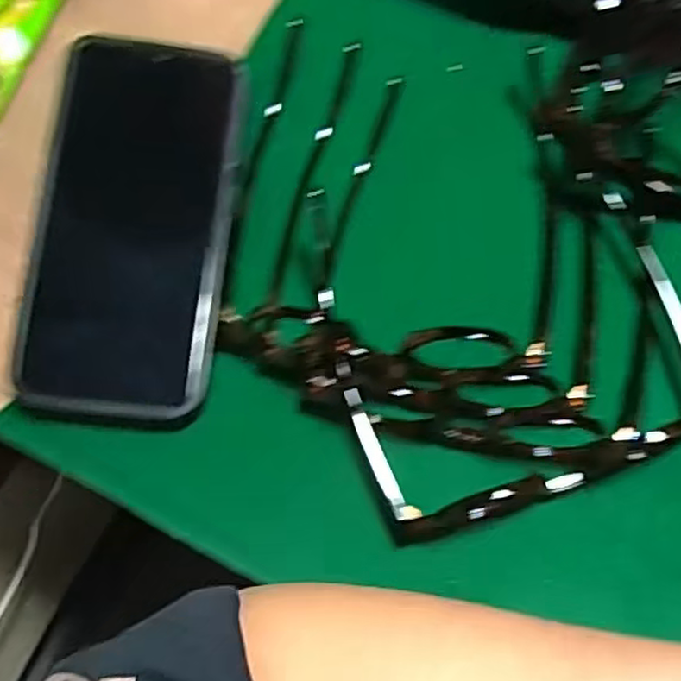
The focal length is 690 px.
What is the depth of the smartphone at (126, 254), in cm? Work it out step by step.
Opposite edges: (155, 41), (97, 423)
True span across the view ~ 16.8 cm
Apparent span = sqrt((155 - 97)**2 + (423 - 41)**2) = 386 px
Distance = focal length * true span / apparent span = 690 * 16.8 / 386 = 30.0 cm
